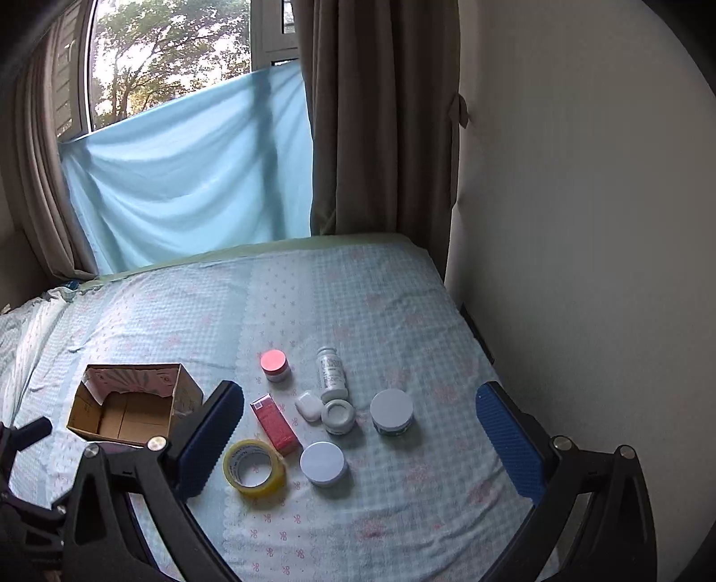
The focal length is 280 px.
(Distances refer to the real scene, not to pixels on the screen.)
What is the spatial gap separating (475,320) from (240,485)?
787 millimetres

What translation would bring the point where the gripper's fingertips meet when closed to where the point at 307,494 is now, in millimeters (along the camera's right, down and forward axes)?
(-81, 255, 219)

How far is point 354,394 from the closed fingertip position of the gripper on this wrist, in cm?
37.8

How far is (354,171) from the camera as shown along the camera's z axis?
2.519ft

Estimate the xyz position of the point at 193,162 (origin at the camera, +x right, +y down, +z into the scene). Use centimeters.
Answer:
(-65.2, -56.9, 82.5)

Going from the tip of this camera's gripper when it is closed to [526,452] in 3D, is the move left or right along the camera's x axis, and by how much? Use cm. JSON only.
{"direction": "right", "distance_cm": 5.4}

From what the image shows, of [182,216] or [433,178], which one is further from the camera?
[182,216]

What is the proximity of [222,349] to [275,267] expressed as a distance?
30.4 centimetres

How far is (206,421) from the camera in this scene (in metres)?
0.079

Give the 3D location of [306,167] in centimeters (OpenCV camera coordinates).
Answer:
(-20.0, -53.3, 94.4)

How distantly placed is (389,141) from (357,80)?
22.3 centimetres

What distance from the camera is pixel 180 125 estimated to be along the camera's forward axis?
0.710 meters

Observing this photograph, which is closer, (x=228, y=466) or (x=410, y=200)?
(x=228, y=466)

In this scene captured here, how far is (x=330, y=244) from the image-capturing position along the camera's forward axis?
853 millimetres

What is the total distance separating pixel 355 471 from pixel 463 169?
0.863 m

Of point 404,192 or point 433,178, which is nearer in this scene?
point 433,178

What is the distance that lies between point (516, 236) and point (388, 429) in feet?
1.735

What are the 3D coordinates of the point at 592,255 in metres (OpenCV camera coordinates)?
(0.423, -0.093, 0.355)

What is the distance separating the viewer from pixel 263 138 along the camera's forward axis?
83.5 cm

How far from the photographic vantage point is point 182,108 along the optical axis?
66.8 cm

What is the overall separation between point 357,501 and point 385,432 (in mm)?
125

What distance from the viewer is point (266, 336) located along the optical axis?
0.591 m

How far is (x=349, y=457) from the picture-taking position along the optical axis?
0.397m

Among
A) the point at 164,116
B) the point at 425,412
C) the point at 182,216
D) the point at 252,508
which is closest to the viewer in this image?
the point at 252,508

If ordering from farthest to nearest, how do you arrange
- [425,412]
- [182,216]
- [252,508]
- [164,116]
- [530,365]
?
[182,216] > [164,116] > [530,365] > [425,412] > [252,508]

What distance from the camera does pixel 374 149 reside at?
2.460ft

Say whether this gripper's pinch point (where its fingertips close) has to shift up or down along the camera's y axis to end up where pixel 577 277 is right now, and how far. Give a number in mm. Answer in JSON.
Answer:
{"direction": "up", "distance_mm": 92}
